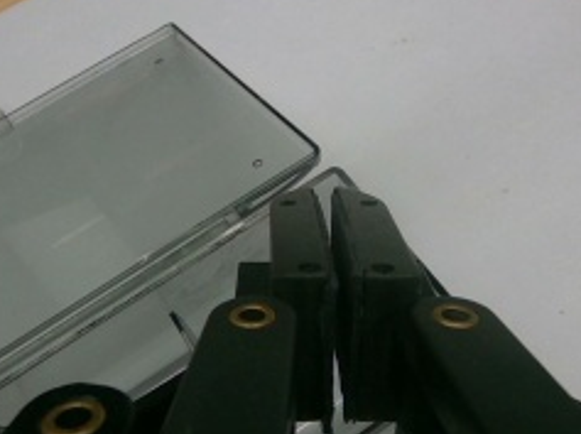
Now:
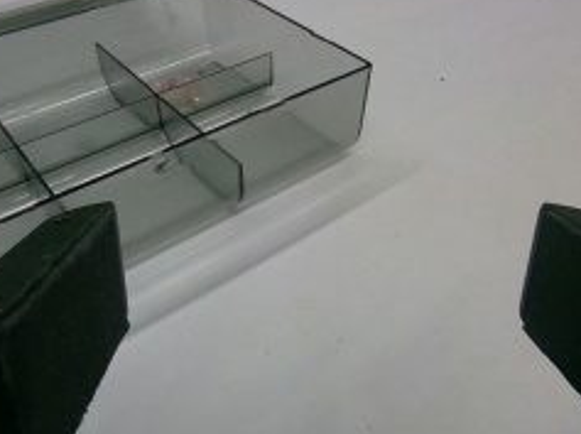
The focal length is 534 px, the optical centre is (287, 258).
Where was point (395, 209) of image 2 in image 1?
out of view
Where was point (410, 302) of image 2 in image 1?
out of view
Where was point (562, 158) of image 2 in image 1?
out of view
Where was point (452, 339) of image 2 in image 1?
out of view
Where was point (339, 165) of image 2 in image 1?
out of view
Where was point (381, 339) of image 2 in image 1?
out of view
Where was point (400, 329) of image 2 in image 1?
out of view
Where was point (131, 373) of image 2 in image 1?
out of view
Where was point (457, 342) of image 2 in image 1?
out of view
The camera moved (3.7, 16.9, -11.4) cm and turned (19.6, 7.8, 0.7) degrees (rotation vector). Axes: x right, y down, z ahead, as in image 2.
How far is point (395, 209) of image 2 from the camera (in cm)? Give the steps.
Same point in image 1: out of view, so can't triangulate
Depth by eye ~ 21.3 cm
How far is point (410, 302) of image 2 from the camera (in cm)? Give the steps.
Same point in image 1: out of view, so can't triangulate
Depth by eye ~ 18.0 cm
